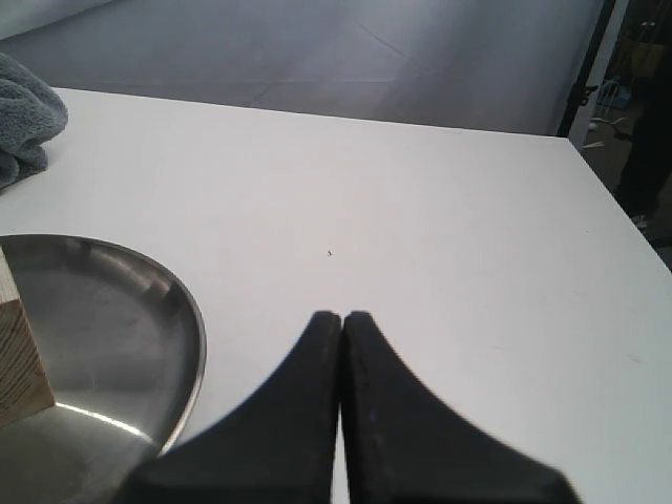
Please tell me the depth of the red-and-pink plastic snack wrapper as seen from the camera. This image doesn't seem to have a red-and-pink plastic snack wrapper in it.
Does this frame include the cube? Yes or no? Yes.
